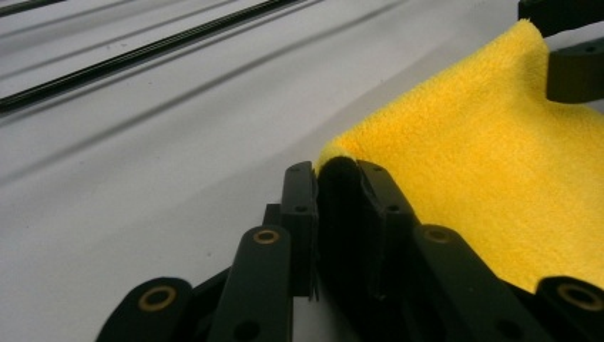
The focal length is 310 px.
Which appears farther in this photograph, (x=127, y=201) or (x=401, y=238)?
(x=127, y=201)

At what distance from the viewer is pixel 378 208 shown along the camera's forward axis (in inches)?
2.82

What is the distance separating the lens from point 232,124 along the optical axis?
12.0 centimetres

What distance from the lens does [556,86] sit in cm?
11.5

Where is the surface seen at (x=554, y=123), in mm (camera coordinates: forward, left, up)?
(128, -107, 20)

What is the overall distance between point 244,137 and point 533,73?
4.89 inches

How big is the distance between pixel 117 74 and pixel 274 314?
11.2 cm

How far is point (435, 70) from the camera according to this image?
0.159 metres

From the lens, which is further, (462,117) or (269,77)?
(269,77)

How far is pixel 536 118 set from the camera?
0.127m

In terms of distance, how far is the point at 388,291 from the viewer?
73 mm

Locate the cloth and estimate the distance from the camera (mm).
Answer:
(483, 156), 108 mm

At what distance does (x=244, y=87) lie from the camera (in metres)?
0.128

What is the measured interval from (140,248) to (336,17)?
0.457 ft

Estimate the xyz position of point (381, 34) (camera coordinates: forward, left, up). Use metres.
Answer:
(0.161, -0.042, 0.071)

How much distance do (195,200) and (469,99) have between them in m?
0.104

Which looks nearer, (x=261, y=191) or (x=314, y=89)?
(x=261, y=191)

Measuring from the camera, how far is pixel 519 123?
0.399ft
